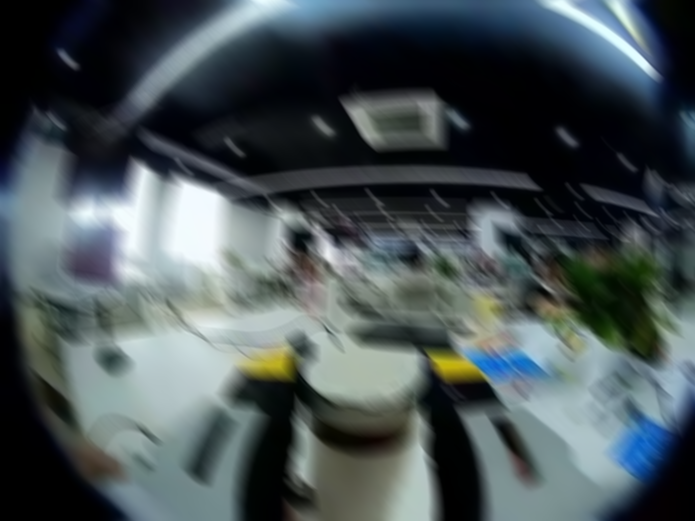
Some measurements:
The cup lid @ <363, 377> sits nine centimetres from the camera.
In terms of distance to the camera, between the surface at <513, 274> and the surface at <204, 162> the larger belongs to the surface at <204, 162>.
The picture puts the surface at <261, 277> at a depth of three hundred twenty-nine centimetres.
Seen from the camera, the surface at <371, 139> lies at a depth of two hundred sixty-eight centimetres.
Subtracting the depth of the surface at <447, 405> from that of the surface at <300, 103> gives two hundred twenty-eight centimetres.
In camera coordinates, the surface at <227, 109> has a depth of two hundred twenty-five centimetres.
